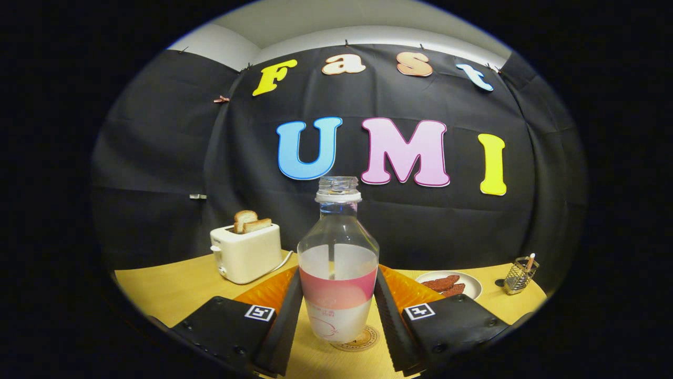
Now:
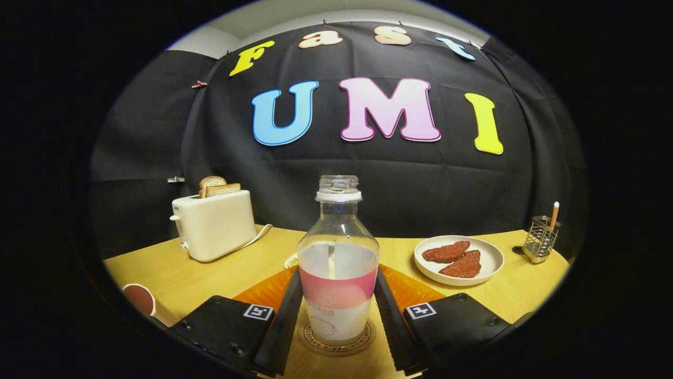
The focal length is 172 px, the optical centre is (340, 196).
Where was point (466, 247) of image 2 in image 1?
[455, 280]
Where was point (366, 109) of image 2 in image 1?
[385, 154]
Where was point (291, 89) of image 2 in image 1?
[316, 124]
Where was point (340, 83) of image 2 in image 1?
[363, 123]
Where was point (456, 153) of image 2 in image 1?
[462, 196]
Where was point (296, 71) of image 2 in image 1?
[320, 101]
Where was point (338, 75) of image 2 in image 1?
[361, 112]
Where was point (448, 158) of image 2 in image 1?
[453, 202]
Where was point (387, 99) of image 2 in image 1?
[405, 143]
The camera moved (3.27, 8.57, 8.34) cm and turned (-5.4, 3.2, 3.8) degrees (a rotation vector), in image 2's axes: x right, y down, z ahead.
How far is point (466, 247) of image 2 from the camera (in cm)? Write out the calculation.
Match in image 1: (455, 280)
Lens distortion: too large to triangulate
Depth ≈ 29.3 cm
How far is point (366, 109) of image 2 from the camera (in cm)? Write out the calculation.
Match in image 1: (385, 154)
Lens distortion: too large to triangulate
Depth ≈ 50.2 cm
